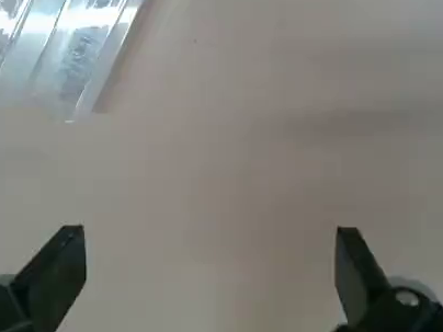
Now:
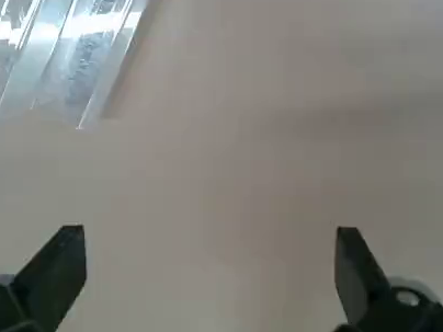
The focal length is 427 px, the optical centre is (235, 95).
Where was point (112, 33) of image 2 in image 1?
[107, 27]
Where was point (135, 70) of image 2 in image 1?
[129, 66]
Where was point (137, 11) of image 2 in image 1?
[133, 6]
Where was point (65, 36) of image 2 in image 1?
[59, 29]
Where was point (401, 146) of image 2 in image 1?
[392, 152]
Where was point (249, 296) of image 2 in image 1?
[234, 296]
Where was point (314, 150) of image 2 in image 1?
[305, 153]
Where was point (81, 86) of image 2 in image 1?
[74, 79]
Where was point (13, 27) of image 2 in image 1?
[8, 17]
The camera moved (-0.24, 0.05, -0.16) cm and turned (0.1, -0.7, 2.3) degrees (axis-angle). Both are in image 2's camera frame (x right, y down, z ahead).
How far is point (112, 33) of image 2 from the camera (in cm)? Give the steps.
In image 1: (107, 27)
Lens distortion: small
Without the rotation = (107, 27) rotated by (-0.1, 0.7, -2.3) degrees = (110, 33)
Parallax in x = 110 - 112 = -2 px, too small to triangulate
Depth ~ 57.0 cm
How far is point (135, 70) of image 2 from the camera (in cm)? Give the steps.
In image 1: (129, 66)
Lens distortion: small
Without the rotation = (129, 66) rotated by (-0.1, 0.7, -2.3) degrees = (133, 71)
Parallax in x = 133 - 135 = -2 px, too small to triangulate
Depth ~ 58.6 cm
